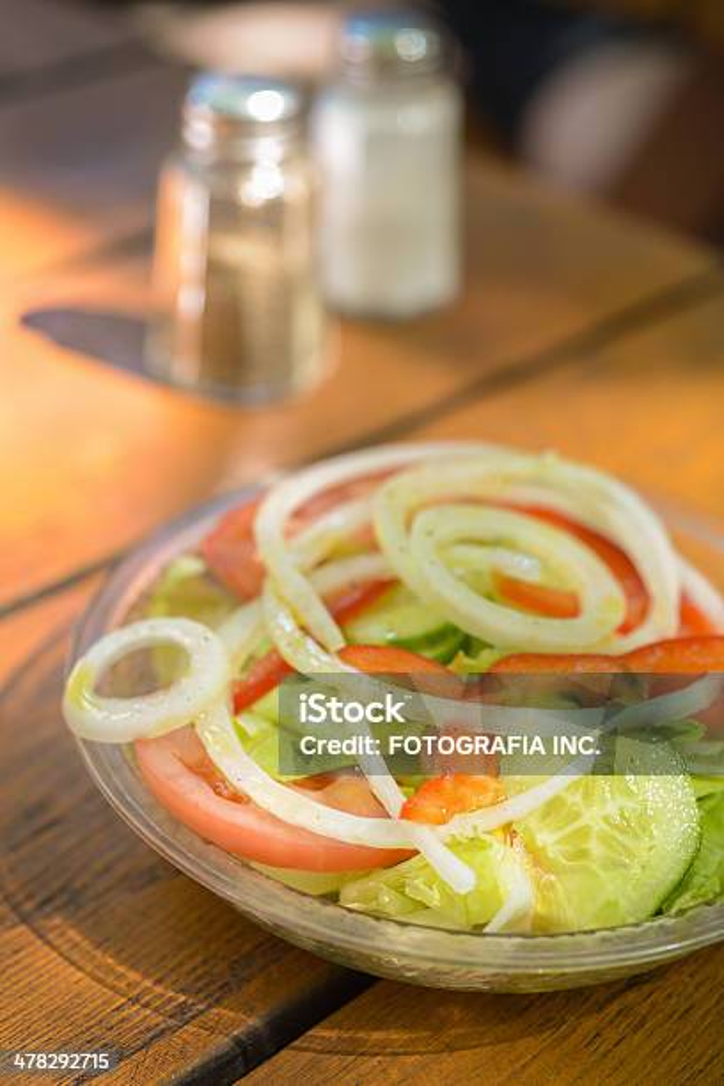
Based on the photo, the length of the white onion ring at pixel [549, 492] is estimated at 7 cm.
The real-world width of the cucumber slice at pixel [613, 842] is close to 5 cm.
Side to side, the width of the glass shaker at pixel [236, 245] is about 5 cm.
The longest measurement of the glass shaker at pixel [236, 245] is around 10 cm.
Measured along its longest side, the metal shaker cap at pixel [238, 110] is about 4 cm.
The distance separating the metal shaker cap at pixel [238, 110] and the red tomato slice at pixel [249, 820] is roughly 31 cm.
